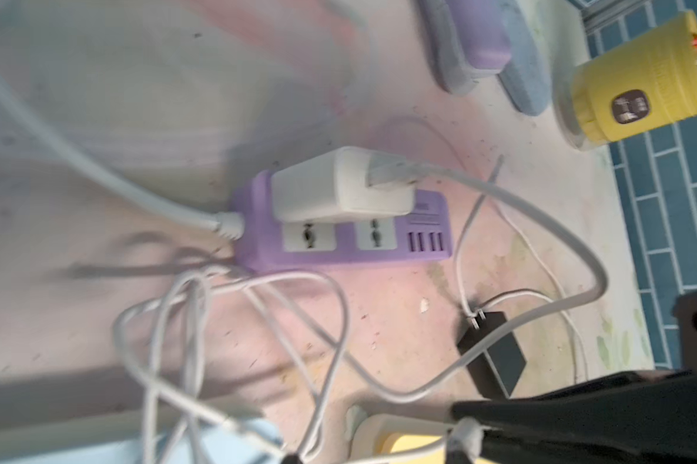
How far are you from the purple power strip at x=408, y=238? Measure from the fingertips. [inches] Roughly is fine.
about 7 in
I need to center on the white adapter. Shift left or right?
left
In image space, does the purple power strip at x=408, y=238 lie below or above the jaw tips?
above
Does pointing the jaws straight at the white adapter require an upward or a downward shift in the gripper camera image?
up
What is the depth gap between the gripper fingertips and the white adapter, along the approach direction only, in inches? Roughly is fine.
about 4 in
